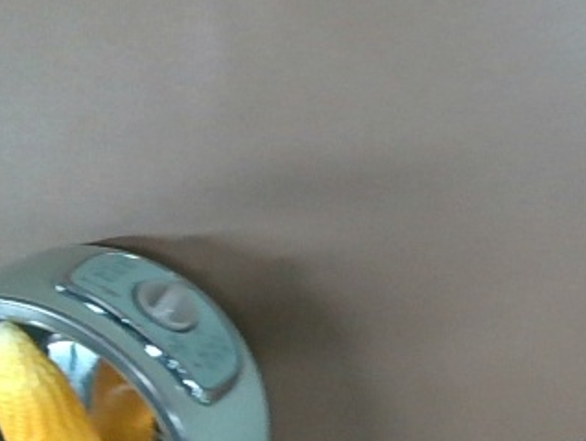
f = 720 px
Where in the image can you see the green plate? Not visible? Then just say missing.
missing
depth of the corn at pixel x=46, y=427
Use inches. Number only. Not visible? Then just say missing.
16.7
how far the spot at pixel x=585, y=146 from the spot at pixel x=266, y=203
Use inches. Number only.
8.5
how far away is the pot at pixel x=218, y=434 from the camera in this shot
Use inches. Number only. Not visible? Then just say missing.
16.9
